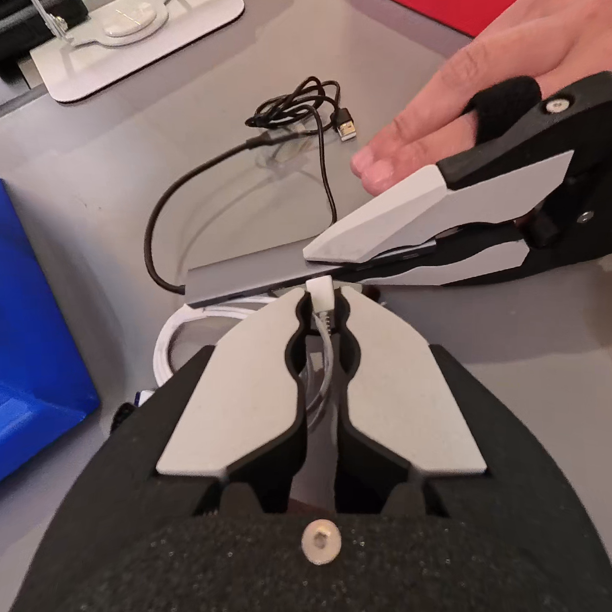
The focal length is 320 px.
**The point at <397, 407> vs the point at <63, 146>: is the first one farther from the camera? Reply YES or NO.**
NO

**which is nearer, the point at <352, 405> or the point at <596, 491>**
I'd say the point at <352, 405>.

**distance from camera to the point at <545, 276>?**
174 millimetres.

**Between the point at <471, 420> and the point at <589, 125>, what's the distance?**
About 98 millimetres, straight-line.

